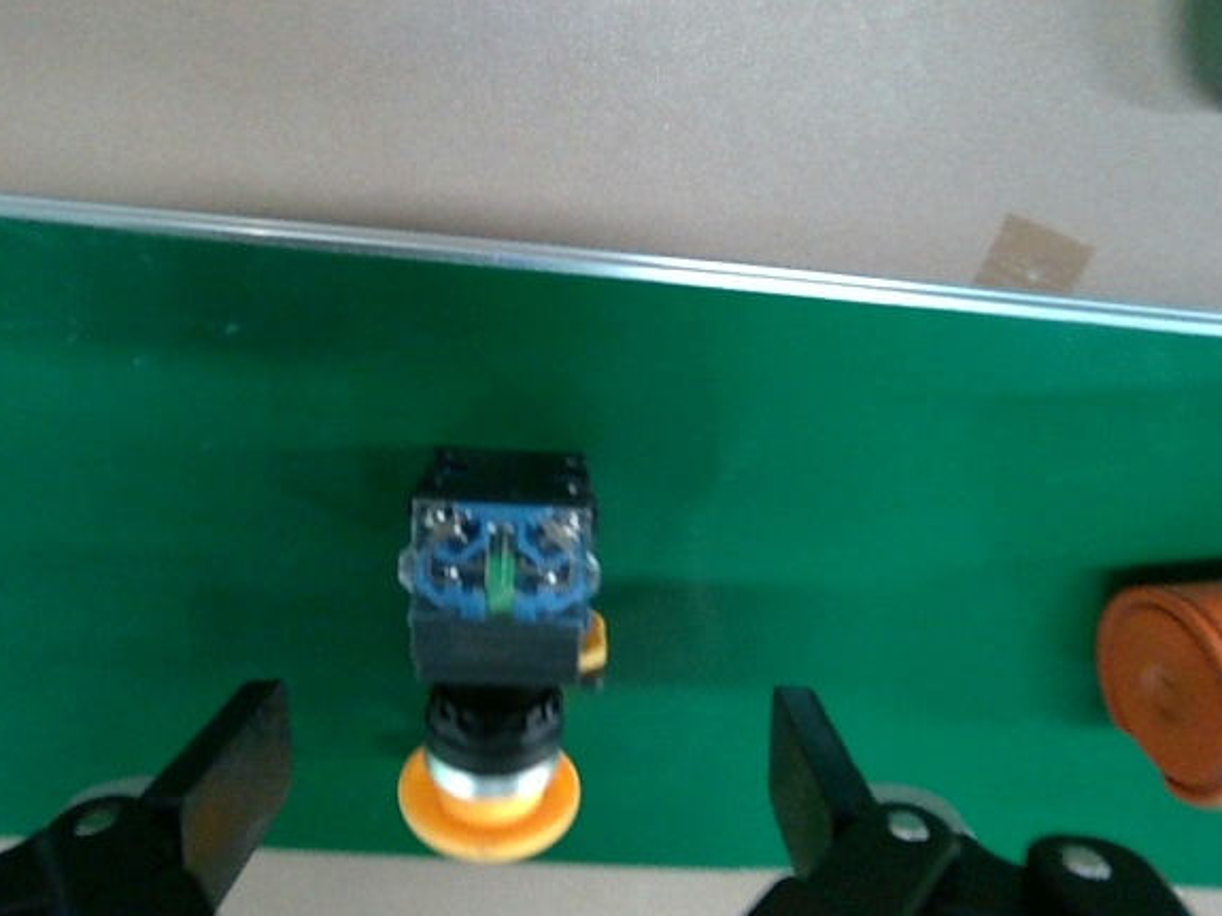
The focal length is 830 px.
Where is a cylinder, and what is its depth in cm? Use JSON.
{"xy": [1186, 713], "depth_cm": 17.6}
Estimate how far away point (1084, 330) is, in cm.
16.8
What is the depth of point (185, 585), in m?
0.182
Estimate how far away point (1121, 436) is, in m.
0.177
